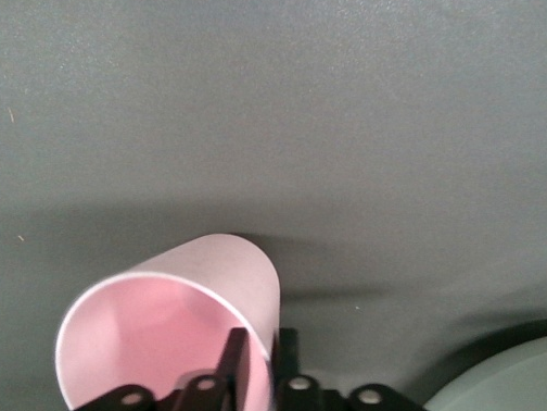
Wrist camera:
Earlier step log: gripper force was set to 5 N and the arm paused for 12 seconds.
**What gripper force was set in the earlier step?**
The gripper force was set to 5 N.

**Between the cup at pixel (165, 325) and point (265, 281), what's the distance? A rough figure will do.**
approximately 0.05m

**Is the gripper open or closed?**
The gripper looks nearly closed, with its two black fingers close together around the cup's wall.

**Guess how far the cup at pixel (165, 325) is from the lens. A rough figure will do.**
approximately 0.20m

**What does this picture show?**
A pink cup lies tilted at a black gripper on a plain grey surface, with part of a pale grey-green rounded object in the lower right corner.

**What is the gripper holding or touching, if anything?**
It appears to be gripping the wall of a pink cup.

**From where this photo was taken, how far away is point (415, 188)? A rough figure will do.**
approximately 0.21m

